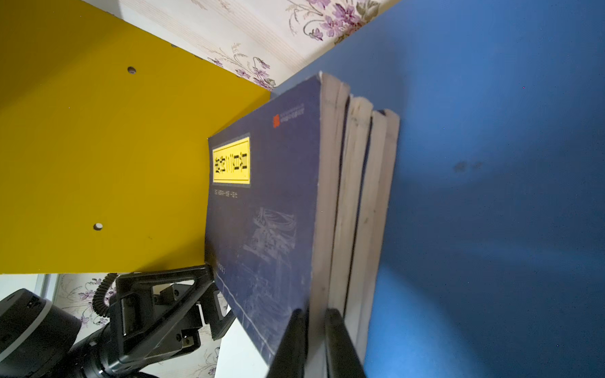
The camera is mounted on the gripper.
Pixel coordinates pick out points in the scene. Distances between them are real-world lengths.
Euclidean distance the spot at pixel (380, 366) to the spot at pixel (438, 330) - 35 mm
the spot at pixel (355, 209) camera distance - 97 mm
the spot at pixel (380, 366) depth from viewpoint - 105 mm
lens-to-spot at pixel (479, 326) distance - 77 mm
